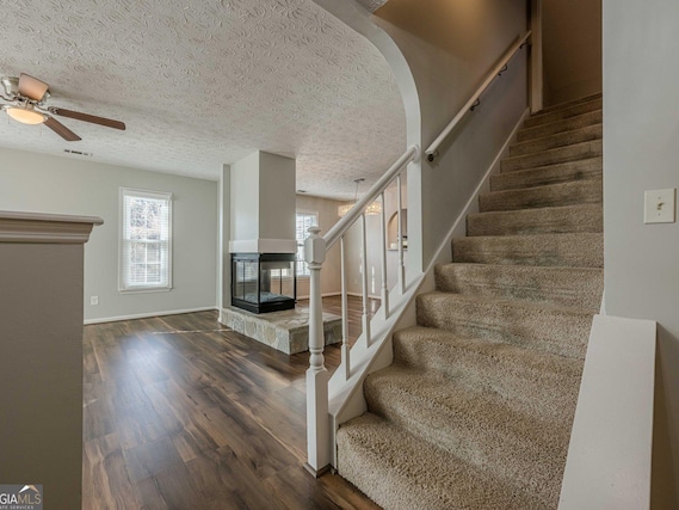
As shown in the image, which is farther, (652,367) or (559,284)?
(559,284)

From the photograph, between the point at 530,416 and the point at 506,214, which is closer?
the point at 530,416

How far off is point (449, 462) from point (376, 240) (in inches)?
240

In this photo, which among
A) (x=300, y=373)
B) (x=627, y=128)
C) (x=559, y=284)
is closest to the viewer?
(x=627, y=128)

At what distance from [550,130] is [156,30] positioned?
3.31m

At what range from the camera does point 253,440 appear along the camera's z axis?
1.75 meters

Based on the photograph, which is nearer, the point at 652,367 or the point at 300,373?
the point at 652,367

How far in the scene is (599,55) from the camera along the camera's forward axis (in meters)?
3.79

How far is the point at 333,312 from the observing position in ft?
17.2

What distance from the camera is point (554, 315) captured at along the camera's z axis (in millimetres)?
1382

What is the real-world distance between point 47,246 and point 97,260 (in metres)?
4.87

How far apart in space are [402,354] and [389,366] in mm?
105

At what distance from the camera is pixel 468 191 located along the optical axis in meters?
2.42

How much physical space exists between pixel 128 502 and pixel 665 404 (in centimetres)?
213

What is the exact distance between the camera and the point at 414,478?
1143 millimetres

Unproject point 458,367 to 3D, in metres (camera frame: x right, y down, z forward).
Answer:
(0.60, 0.56, 1.48)

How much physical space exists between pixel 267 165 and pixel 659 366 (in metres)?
4.25

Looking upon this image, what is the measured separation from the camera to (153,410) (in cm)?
210

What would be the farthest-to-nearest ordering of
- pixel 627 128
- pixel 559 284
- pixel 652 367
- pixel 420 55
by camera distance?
pixel 420 55
pixel 559 284
pixel 627 128
pixel 652 367

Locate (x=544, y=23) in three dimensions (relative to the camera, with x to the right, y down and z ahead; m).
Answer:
(2.68, -3.01, 3.83)

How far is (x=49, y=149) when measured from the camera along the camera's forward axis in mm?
4186

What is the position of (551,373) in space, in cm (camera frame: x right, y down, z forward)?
(87, 48, 120)

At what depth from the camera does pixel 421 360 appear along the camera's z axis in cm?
164
